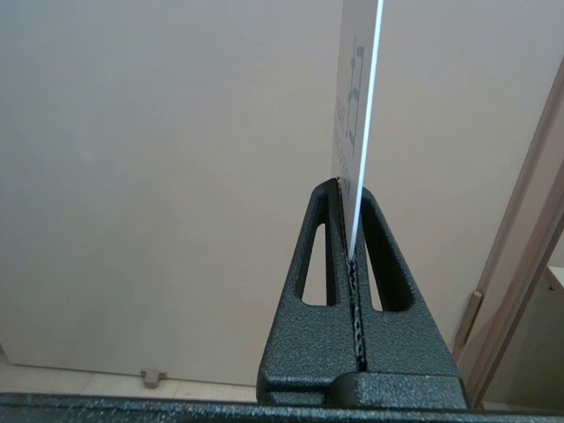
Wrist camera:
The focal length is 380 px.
**Question:** I need to know: is point (432, 248) nearer the camera than point (300, 30) is?
[a] No
[b] Yes
**Answer:** a

**Question:** I need to know: is point (94, 241) nearer the camera than point (500, 235) is?
[a] Yes
[b] No
**Answer:** b

**Question:** I need to know: is point (516, 103) nearer the camera than point (174, 181) is?
[a] No
[b] Yes
**Answer:** b

**Question:** Distance of point (112, 388) from the lens?
[a] 17 cm
[b] 38 cm
[c] 83 cm
**Answer:** c

**Question:** I want to know how far point (432, 248) is from point (516, 103).
[a] 10 cm
[b] 38 cm
[c] 25 cm
[d] 16 cm
**Answer:** c

**Question:** Distance of point (94, 241) relative to point (174, 181)?
[a] 12 cm
[b] 39 cm
[c] 21 cm
[d] 71 cm
**Answer:** c

